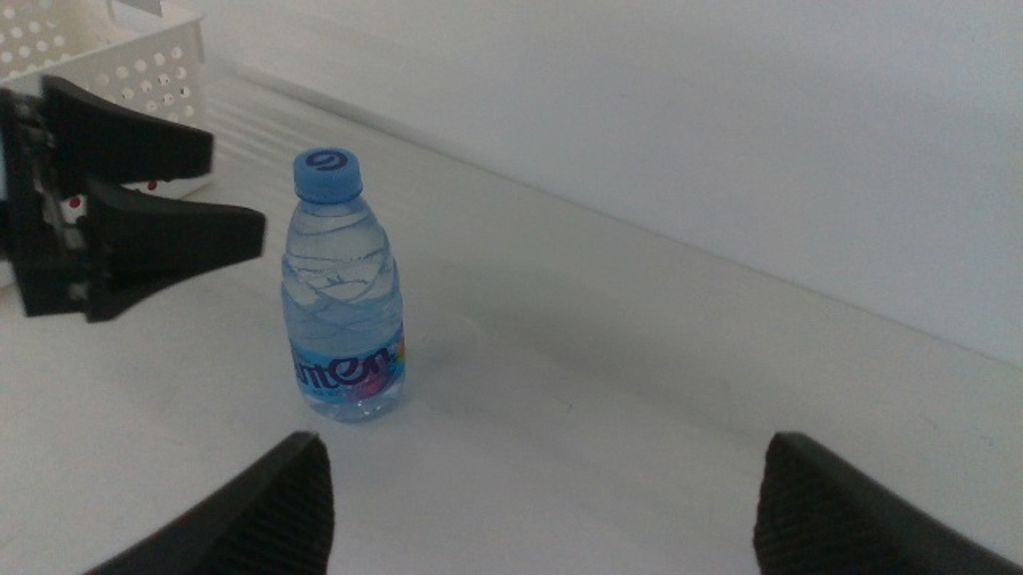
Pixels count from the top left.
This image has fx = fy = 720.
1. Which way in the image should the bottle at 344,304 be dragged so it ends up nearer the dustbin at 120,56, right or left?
left
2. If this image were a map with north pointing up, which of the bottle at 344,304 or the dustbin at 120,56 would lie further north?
the dustbin
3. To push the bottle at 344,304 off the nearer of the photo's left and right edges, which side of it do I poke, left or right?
right
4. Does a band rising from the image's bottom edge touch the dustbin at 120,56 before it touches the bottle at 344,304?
no
